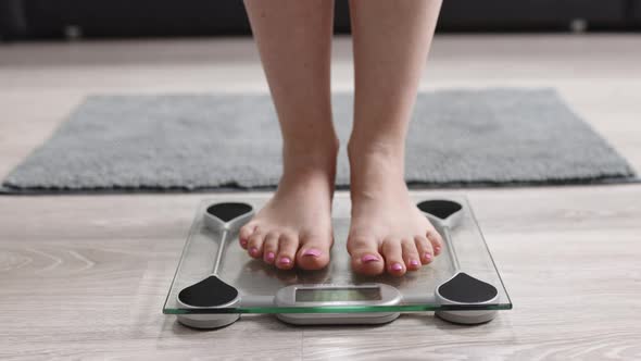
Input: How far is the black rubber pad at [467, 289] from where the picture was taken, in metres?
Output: 1.10 m
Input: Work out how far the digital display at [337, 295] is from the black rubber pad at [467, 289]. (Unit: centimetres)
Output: 12 cm
